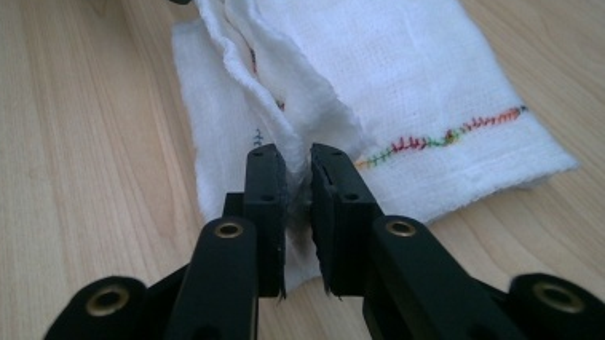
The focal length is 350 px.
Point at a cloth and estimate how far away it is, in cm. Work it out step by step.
Pixel: (340, 59)
Edge pixels: (196, 147), (477, 27)
Apparent span = √((477 - 196)² + (147 - 27)²) = 306 px
Real span ≈ 12.8 cm
Distance from the camera = focal length × real span / apparent span = 350 × 12.8 / 306 = 14.6 cm
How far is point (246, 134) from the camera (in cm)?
12.0
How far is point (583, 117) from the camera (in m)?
0.16
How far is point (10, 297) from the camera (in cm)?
12.1
